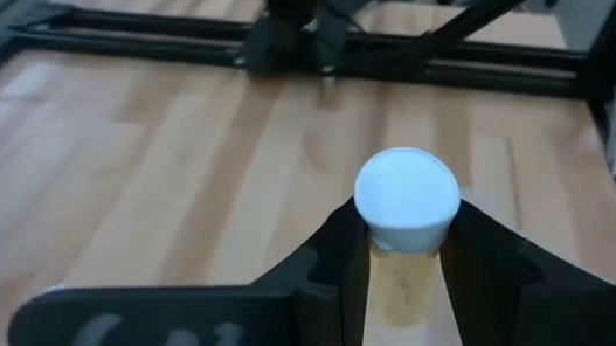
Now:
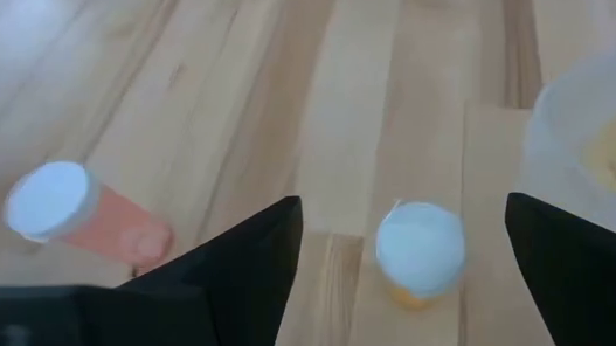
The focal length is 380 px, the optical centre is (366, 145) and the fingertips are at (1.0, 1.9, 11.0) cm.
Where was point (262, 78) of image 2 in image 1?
[196, 213]
